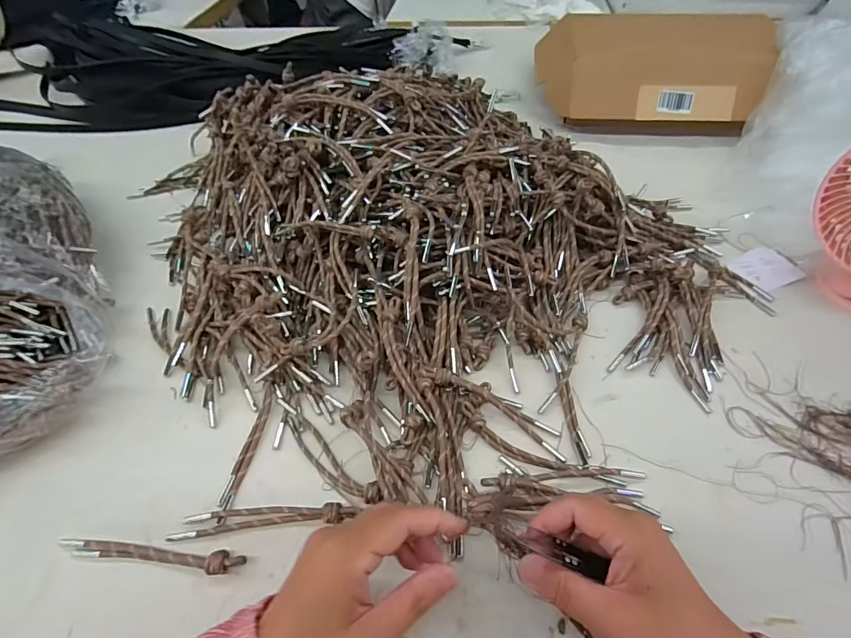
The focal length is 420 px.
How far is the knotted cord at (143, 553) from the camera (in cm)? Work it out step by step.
Edges: (62, 547), (248, 561)
Actual size ≈ 14.1 cm
Apparent size = √((248 − 62)² + (561 − 547)²) = 187 px
Distance = focal length × actual size / apparent size = 420 × 14.1 / 187 = 31.7 cm
